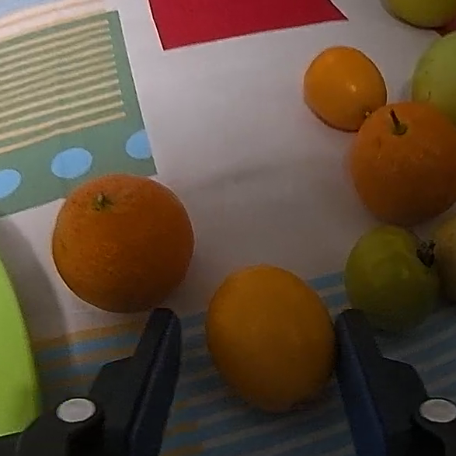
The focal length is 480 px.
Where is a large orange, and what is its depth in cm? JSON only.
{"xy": [121, 241], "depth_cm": 12.2}
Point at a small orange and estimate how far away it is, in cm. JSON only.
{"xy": [269, 337], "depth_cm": 10.7}
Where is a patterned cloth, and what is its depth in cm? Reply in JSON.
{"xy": [230, 75], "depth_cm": 21.8}
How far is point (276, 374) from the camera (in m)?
0.105
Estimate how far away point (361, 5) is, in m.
0.266
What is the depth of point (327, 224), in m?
0.162
